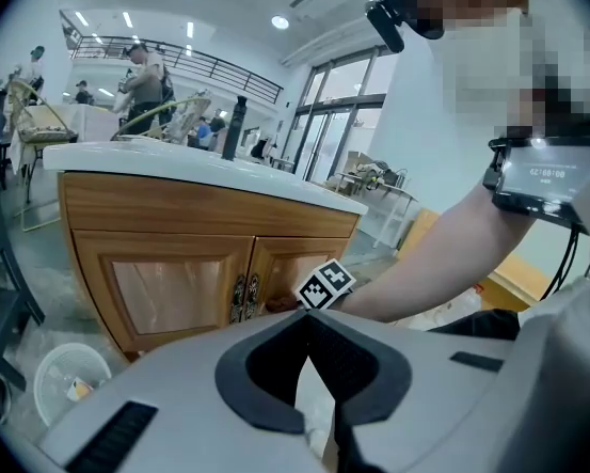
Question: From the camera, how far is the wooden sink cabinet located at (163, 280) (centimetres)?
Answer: The camera is 21.5 centimetres from the wooden sink cabinet located at (163, 280).

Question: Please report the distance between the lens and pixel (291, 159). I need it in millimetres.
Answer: Roughly 4731 millimetres.

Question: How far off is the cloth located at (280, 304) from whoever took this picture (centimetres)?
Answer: 37.1 centimetres or so.

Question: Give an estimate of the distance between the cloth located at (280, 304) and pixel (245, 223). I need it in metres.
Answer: My estimate is 0.223 metres.

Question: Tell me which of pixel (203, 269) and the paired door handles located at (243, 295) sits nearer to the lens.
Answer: Pixel (203, 269), I think.

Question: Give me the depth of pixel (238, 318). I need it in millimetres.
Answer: I'd say 349 millimetres.

